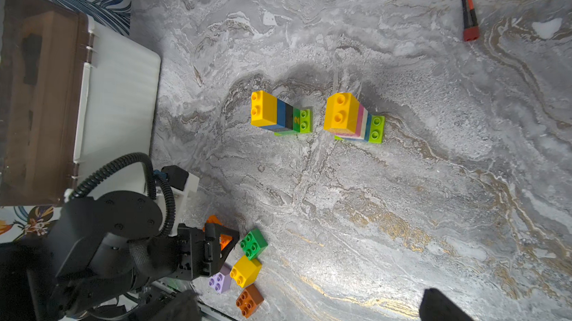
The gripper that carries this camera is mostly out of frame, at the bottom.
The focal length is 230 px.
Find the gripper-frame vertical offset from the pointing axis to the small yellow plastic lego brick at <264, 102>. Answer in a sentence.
The gripper should go 37 millimeters up.
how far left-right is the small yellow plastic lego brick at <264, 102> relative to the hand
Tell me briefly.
Close to 58 millimeters left.
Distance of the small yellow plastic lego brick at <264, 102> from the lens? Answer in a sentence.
It's roughly 268 millimeters from the lens.
